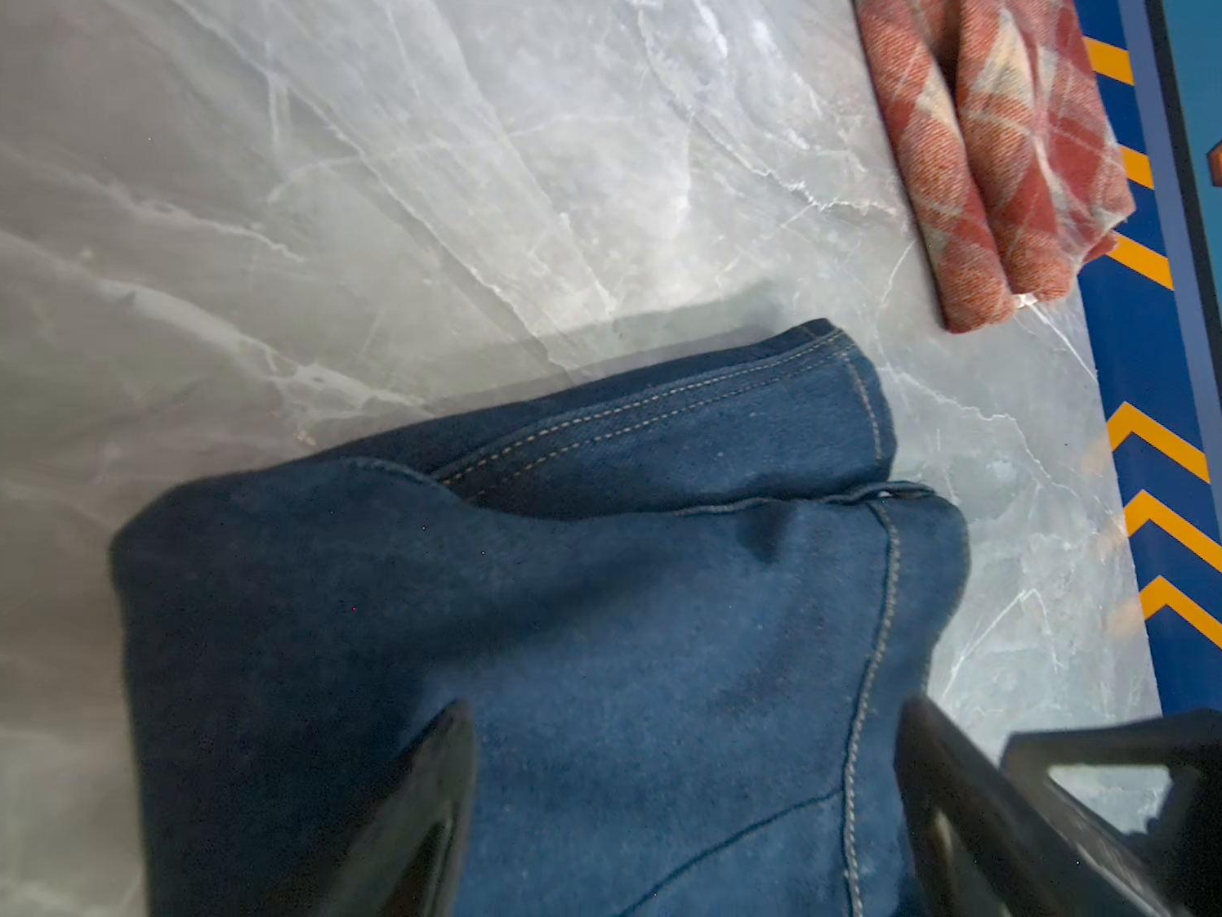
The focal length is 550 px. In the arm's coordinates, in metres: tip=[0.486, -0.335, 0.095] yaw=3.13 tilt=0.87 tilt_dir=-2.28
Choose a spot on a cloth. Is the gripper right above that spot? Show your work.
Cloth: at (985, 84)
Going straight down, the gripper lands at: (585, 683)
Offset right in the image ≈ 0.213 m
Offset up in the image ≈ 0.236 m
Image right, in the arm's axes = (cos(yaw), sin(yaw)) = (cos(3.13), sin(3.13)) = (-1.000, 0.012)
Image up, in the arm's axes = (-sin(yaw), cos(yaw)) = (-0.012, -1.000)
Move = offset right × image right + offset up × image up = 0.213 × (-1.000, 0.012) + 0.236 × (-0.012, -1.000) = (-0.216, -0.233) m
Target = tip + move = (0.486, -0.335) + (-0.216, -0.233) = (0.270, -0.568) m
Distance to move = √((-0.216)² + (-0.233)²) = 0.318 m
Lined up (within 0.02 m)? 0.318 ≥ 0.02, so no
